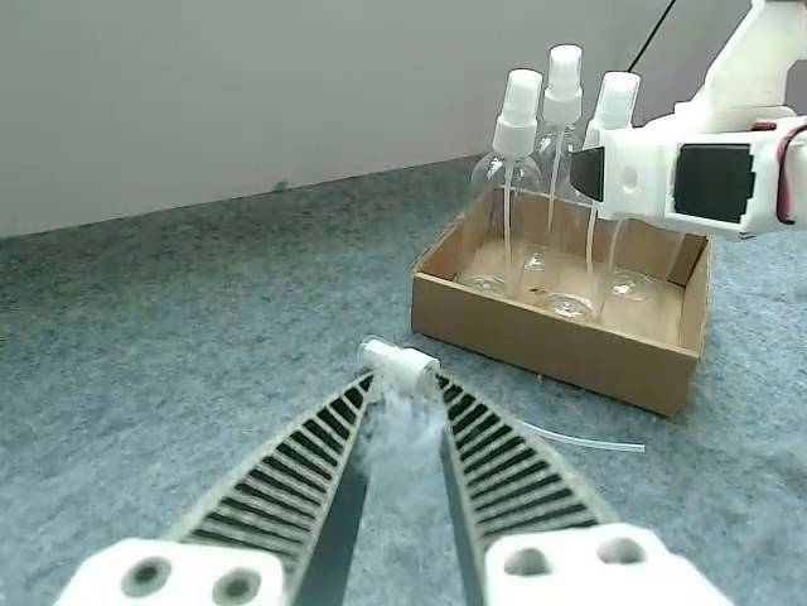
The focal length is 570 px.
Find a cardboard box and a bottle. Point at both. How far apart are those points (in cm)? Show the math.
Cardboard box: pixel (609, 356), depth ≈ 29.2 cm
Bottle: pixel (506, 179), depth ≈ 32.5 cm
Offset across the image ≈ 10.8 cm
Depth offset = 32.5 - 29.2 = 3.3 cm
Total distance = sqrt(offset across the image^2 + depth offset^2) = sqrt(10.8^2 + 3.3^2) = 11.3 cm
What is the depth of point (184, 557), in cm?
7.6
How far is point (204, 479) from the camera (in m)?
0.25
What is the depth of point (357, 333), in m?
0.34
